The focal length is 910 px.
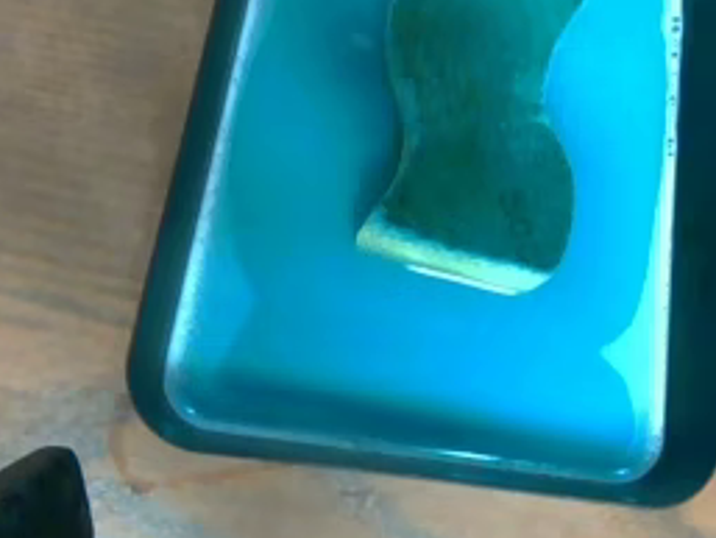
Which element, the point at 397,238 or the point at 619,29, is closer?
the point at 397,238

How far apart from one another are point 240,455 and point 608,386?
0.128 meters

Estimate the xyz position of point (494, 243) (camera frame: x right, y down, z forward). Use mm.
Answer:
(46, -8, 299)

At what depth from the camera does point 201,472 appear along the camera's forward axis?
1.004 ft

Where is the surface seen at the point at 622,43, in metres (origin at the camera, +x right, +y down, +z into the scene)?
(0.106, -0.090, 0.347)

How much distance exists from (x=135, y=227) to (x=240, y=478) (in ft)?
0.298

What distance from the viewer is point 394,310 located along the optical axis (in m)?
0.320

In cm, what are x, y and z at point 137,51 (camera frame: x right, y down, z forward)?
(-7.8, -7.9, 33.2)

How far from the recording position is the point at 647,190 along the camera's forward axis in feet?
1.107

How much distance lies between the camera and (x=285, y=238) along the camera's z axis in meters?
0.322

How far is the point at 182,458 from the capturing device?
306mm

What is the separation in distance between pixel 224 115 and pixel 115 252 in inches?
2.35

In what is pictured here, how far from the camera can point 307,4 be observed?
1.113 ft

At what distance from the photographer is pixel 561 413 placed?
31.7 centimetres

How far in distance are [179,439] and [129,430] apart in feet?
0.055

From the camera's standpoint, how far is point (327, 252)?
1.057 ft

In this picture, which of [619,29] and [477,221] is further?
[619,29]

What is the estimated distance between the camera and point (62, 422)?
0.305m

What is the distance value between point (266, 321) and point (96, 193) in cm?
7.3

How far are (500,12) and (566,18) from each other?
26 mm
